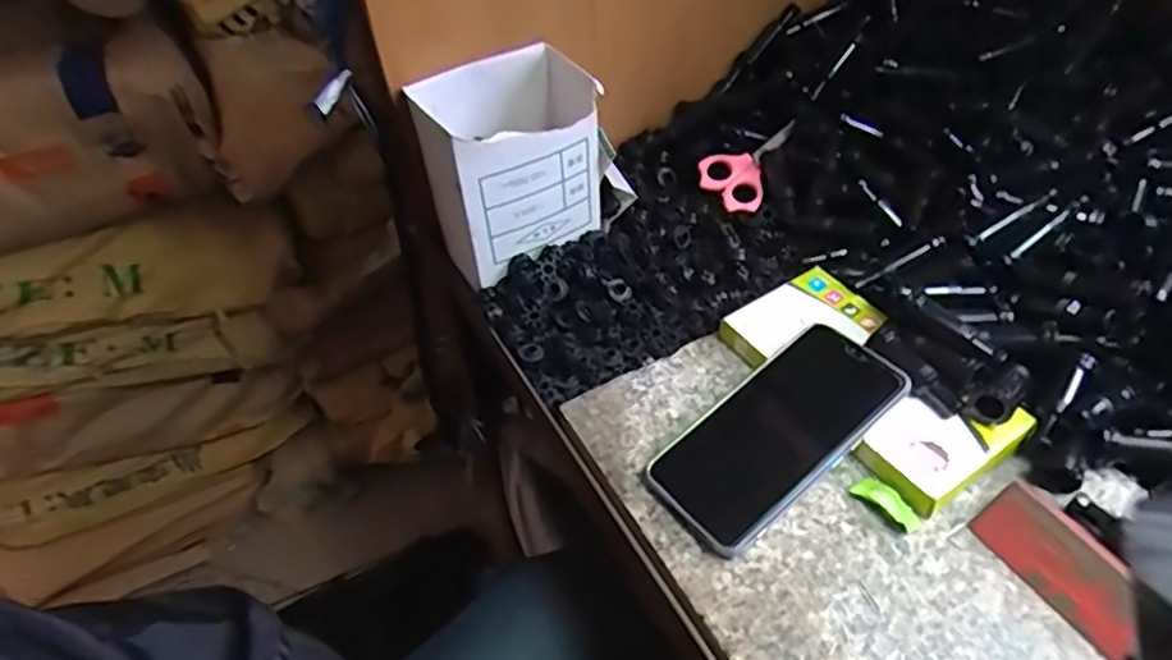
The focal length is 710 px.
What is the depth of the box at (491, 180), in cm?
55.4
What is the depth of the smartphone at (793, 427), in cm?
42.3
